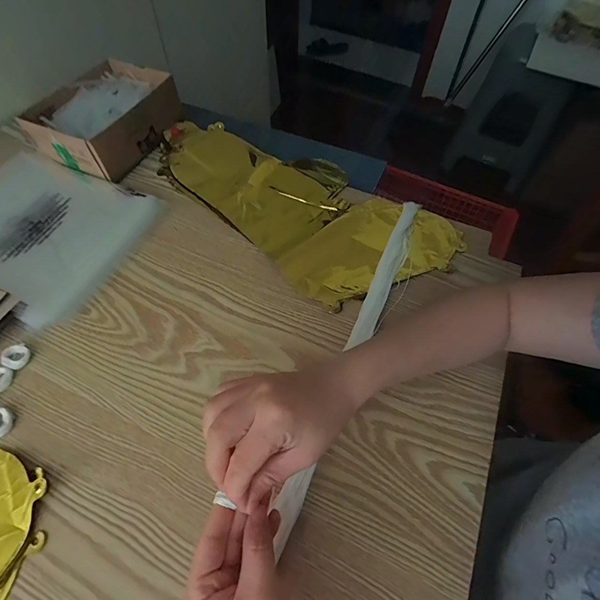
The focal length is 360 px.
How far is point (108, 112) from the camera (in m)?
0.51
